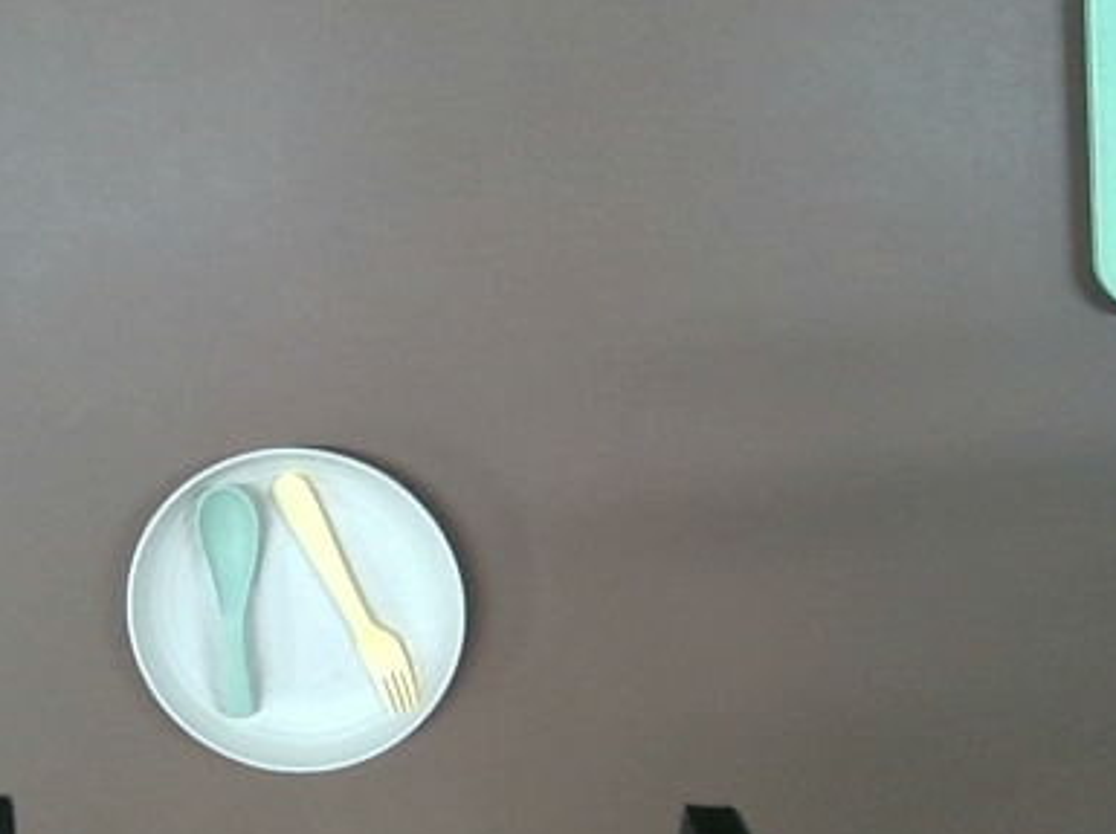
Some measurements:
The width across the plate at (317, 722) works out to 19.9 centimeters.
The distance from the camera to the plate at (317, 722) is 69.1 centimeters.
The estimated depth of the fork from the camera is 67.7 centimeters.
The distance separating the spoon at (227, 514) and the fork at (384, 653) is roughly 12.6 centimeters.
